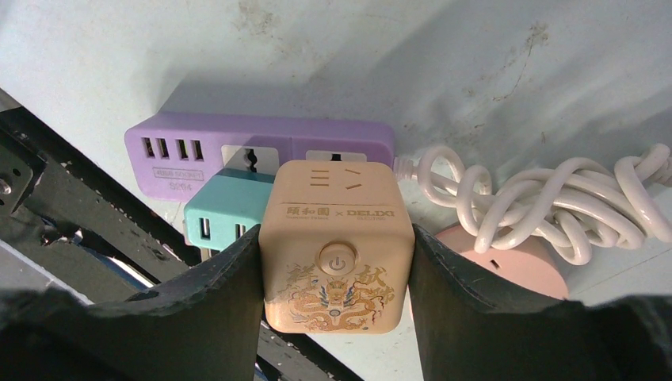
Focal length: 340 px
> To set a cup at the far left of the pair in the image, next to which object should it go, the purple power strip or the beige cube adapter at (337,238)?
The purple power strip.
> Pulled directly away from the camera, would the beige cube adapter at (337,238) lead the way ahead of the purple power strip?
No.
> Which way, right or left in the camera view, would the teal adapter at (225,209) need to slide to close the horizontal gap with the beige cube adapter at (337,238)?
Right.
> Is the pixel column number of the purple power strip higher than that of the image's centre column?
No.
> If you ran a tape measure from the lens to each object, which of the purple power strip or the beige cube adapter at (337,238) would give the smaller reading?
The beige cube adapter.
